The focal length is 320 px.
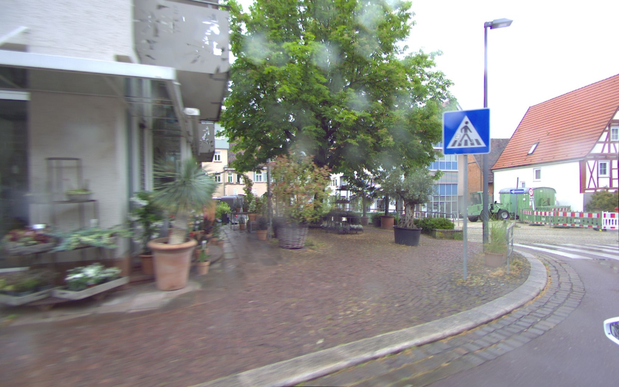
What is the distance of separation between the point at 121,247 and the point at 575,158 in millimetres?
32778

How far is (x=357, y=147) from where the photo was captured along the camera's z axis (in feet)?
41.4

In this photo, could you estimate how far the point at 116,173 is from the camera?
456cm

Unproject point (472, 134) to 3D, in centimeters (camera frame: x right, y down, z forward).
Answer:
(276, -101, 545)

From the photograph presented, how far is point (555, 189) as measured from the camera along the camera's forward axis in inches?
1108

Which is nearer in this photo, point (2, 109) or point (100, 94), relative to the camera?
point (100, 94)

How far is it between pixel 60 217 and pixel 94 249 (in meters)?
0.57

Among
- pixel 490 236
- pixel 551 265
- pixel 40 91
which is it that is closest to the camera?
pixel 40 91

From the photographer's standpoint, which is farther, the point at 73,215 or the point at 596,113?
the point at 596,113

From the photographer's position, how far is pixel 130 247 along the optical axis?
17.9 ft

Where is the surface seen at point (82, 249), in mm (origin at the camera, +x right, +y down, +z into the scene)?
(-3078, 686, 4254)

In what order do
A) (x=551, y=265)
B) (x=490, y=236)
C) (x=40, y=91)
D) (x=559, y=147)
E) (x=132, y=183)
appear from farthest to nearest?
(x=559, y=147), (x=490, y=236), (x=551, y=265), (x=132, y=183), (x=40, y=91)

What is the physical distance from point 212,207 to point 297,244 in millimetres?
3375

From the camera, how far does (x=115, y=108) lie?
4.60m

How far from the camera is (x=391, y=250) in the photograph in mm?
8086

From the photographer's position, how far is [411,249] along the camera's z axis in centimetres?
860

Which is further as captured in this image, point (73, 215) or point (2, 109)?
point (2, 109)

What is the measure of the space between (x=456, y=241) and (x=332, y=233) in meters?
4.26

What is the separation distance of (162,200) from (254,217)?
21.7 feet

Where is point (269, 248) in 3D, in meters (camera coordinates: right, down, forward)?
(-1.01, 1.21, 7.52)

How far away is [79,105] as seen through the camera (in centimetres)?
425

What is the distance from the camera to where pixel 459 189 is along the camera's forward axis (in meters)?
45.0

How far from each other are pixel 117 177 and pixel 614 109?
114 feet
